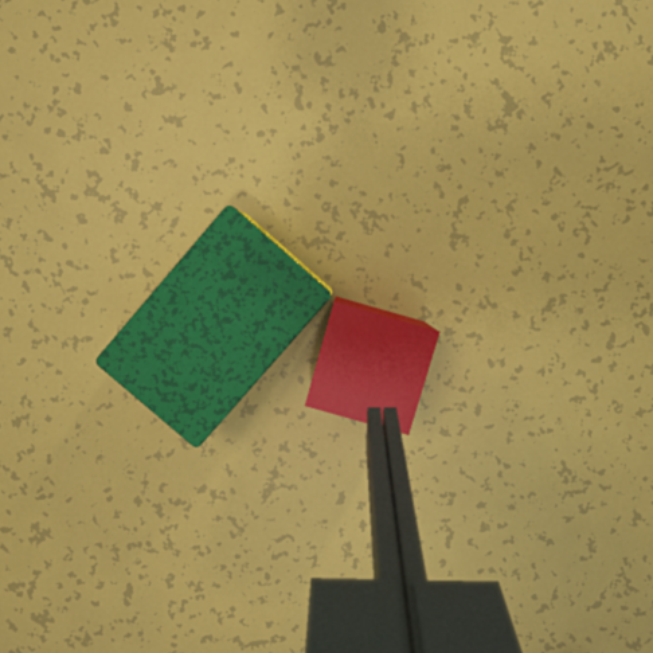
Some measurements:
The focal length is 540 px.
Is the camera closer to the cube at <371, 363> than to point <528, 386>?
Yes.

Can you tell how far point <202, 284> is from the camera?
Maybe 24.6 cm.

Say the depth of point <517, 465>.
Close to 29.0 cm.

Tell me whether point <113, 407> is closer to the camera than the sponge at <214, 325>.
No.

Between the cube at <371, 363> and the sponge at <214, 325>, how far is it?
approx 7.3 cm

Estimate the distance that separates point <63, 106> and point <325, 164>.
Close to 13.6 cm.

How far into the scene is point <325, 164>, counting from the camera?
Somewhere near 27.6 cm.

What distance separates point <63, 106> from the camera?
About 27.7 cm.

